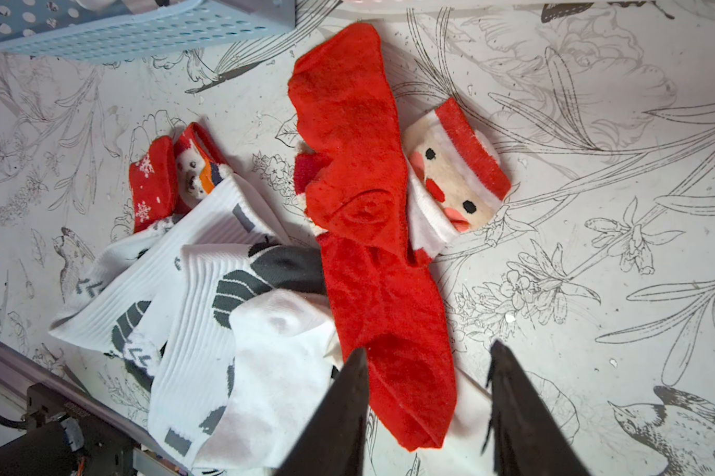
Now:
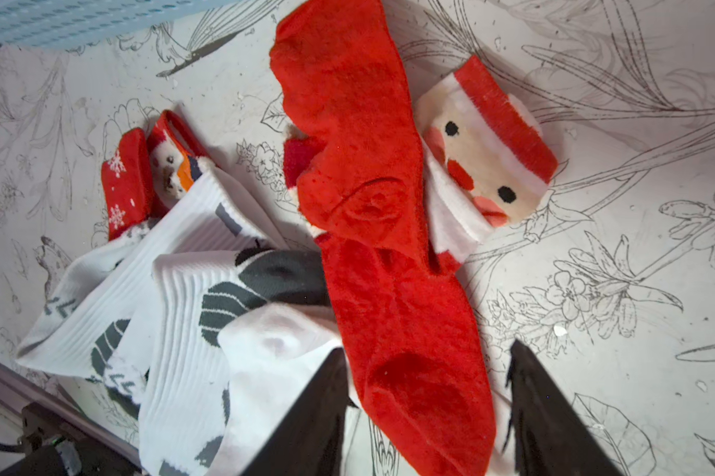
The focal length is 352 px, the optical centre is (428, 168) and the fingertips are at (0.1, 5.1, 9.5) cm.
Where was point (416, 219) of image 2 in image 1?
[399, 223]
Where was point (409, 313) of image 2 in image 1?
[391, 301]
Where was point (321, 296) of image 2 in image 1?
[319, 285]
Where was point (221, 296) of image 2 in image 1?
[233, 282]
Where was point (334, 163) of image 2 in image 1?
[337, 176]
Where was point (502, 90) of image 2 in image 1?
[471, 126]
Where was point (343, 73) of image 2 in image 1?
[348, 105]
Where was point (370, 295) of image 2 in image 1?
[359, 285]
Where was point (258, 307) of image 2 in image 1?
[265, 292]
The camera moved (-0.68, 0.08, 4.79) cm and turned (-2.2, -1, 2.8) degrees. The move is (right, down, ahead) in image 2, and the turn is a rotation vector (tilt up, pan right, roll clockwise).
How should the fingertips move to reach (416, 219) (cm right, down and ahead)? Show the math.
Match in image 1: (399, 223)
Lens distortion: small
Corrected for the turn = (399, 223) rotated by (2.2, 1, -2.8) degrees = (408, 210)
Disparity in y = 210 - 219 = -9 px, too small to triangulate
Depth ≈ 16.7 cm
Right of the camera ≈ -0.6 cm
Down from the camera ≈ 2.2 cm
From the fingertips = (right, down, depth) - fingertips = (-0.6, 2.2, 16.7) - (0.1, 5.1, 9.5) = (-0.7, -2.9, 7.2) cm
Between the fingers? no
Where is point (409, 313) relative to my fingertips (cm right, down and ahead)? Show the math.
Match in image 1: (391, 301)
Lens distortion: small
Corrected for the turn = (391, 301) rotated by (2.2, 1, -2.8) degrees = (404, 287)
Disparity in y = 287 - 313 = -26 px
Pixels from centre = 287 - 168 = 119 px
Depth = (focal length * move down - pixels from centre * move ahead) / disparity = (352 * 0.08 - 119 * 4.79) / (-26) = (28.16 - 570.01) / (-26) = -541.85 / (-26) = 20.8 cm
Right of the camera ≈ -1.1 cm
Down from the camera ≈ 8.0 cm
From the fingertips = (right, down, depth) - fingertips = (-1.1, 8.0, 20.8) - (0.1, 5.1, 9.5) = (-1.2, 2.9, 11.3) cm
Between the fingers? no
